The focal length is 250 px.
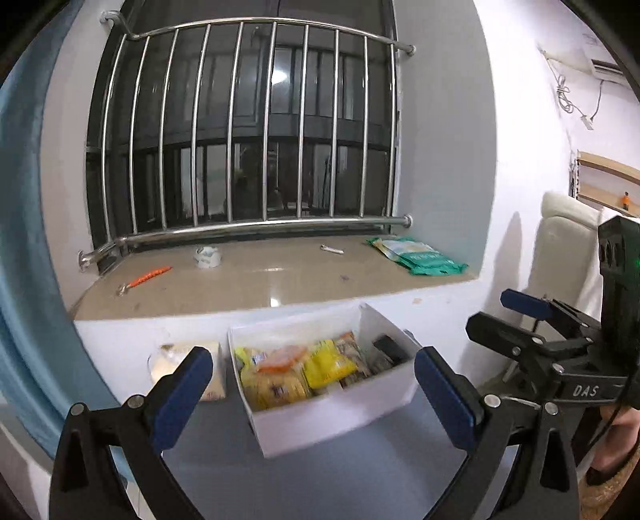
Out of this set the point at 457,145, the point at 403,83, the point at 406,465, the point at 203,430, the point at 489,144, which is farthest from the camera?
the point at 403,83

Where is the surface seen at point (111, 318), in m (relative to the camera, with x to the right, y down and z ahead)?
(-0.449, 0.091, 0.398)

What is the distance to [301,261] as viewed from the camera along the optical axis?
75.5 centimetres

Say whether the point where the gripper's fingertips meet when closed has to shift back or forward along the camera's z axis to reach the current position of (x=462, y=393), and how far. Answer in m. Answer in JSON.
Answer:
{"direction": "back", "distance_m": 0.060}

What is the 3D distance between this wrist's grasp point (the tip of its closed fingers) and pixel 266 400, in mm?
276

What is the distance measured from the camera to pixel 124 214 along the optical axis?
27.69 inches

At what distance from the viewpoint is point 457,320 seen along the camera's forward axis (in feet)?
2.33

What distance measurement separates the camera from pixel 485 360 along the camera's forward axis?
3.069 ft

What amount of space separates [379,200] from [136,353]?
3.523 ft

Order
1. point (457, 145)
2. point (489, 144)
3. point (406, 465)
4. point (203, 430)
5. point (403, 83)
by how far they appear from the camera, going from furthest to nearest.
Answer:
point (403, 83) → point (457, 145) → point (489, 144) → point (203, 430) → point (406, 465)

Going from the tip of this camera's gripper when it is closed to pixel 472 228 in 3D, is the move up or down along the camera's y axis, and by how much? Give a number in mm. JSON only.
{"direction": "up", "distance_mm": 195}

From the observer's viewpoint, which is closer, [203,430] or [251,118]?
[203,430]

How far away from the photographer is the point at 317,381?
386mm

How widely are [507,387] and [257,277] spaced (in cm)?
150.2

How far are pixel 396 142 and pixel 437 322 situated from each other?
31.71 inches

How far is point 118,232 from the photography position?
0.72 meters

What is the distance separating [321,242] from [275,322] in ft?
1.84

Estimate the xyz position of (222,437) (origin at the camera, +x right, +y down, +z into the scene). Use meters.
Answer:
(-0.150, 0.259, 0.316)

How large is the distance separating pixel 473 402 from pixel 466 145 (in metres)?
0.86

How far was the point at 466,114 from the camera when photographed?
0.57 m

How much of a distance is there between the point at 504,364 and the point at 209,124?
1.89 metres

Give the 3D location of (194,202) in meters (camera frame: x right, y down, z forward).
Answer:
(-0.416, -0.258, 0.750)

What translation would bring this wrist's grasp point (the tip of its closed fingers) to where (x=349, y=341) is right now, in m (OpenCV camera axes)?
(0.067, 0.093, 0.342)

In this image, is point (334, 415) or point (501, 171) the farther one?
point (501, 171)

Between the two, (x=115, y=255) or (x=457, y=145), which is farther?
(x=115, y=255)

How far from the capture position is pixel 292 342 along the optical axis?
0.47m

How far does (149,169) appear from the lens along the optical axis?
0.69 meters
